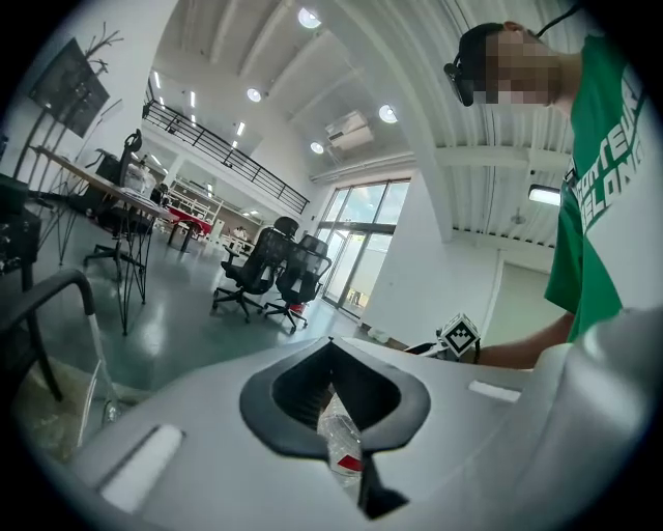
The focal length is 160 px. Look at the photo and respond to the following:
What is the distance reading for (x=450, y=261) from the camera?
2622mm

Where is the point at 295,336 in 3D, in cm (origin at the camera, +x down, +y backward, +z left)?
(86.1, -169.7, 39.9)

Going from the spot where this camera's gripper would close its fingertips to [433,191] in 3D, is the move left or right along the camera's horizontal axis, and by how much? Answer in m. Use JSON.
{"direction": "right", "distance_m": 1.382}

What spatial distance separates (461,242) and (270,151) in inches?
273.74

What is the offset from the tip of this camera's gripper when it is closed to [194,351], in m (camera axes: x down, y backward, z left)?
(0.522, -0.633, 0.888)

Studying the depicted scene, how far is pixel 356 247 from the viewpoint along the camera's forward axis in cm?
477.5

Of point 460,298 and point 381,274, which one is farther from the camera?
point 381,274

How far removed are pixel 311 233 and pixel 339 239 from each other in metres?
1.357

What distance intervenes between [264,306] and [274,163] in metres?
5.933

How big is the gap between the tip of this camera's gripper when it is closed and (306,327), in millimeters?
2221

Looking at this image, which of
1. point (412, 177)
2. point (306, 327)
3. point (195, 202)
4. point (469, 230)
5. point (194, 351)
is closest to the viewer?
point (194, 351)

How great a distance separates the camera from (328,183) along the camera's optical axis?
6.563m

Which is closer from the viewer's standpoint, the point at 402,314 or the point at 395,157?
the point at 402,314

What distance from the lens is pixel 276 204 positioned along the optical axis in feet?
19.395

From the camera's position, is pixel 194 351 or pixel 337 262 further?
pixel 337 262

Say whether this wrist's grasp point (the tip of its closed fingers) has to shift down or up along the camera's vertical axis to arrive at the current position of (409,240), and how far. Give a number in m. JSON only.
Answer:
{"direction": "up", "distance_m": 0.569}

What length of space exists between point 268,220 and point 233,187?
2528 mm

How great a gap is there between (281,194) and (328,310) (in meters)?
5.102

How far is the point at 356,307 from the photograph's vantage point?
4.020 meters

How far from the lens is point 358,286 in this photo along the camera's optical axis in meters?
4.219

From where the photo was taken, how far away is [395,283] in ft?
10.699

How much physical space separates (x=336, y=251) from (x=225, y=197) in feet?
17.005

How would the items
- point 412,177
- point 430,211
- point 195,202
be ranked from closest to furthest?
1. point 430,211
2. point 412,177
3. point 195,202

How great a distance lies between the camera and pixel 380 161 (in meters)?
4.278

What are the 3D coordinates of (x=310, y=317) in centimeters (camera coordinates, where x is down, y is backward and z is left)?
(96.7, -262.8, 34.6)

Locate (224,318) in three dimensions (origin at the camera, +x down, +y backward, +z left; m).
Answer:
(0.555, -1.319, 1.038)

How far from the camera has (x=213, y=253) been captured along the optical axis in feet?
12.938
